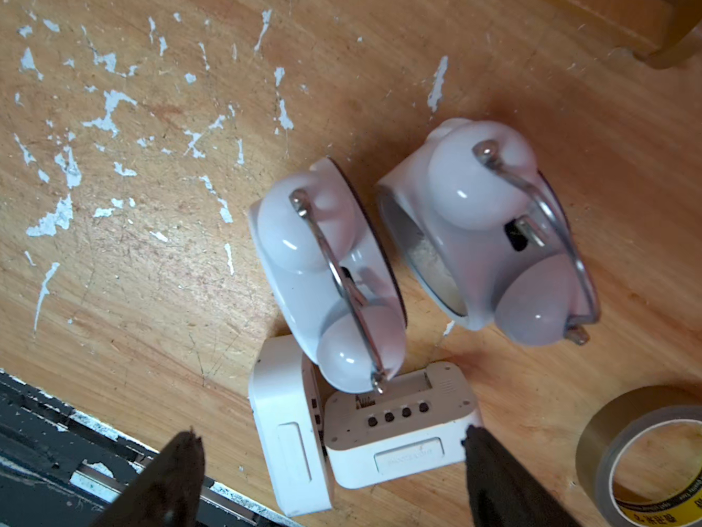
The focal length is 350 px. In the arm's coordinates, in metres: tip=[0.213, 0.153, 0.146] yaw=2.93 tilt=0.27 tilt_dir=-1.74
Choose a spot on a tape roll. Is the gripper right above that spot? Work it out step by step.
Tape roll: at (676, 517)
Going straight down, the gripper lands at: (334, 371)
Error right in the picture ≈ 0.237 m
Error up in the picture ≈ -0.147 m
Picture right, in the arm's axes = (cos(yaw), sin(yaw)) = (cos(2.93), sin(2.93)) = (-0.978, 0.210)
Picture up, in the arm's axes = (-sin(yaw), cos(yaw)) = (-0.210, -0.978)
Move = error right × picture right + error up × picture up = 0.237 × (-0.978, 0.210) + (-0.147) × (-0.210, -0.978) = (-0.201, 0.194) m
Target = tip + move = (0.213, 0.153) + (-0.201, 0.194) = (0.012, 0.347) m
Distance to move = √((-0.201)² + 0.194²) = 0.279 m
Lined up (within 0.02 m)? 0.279 ≥ 0.02, so no
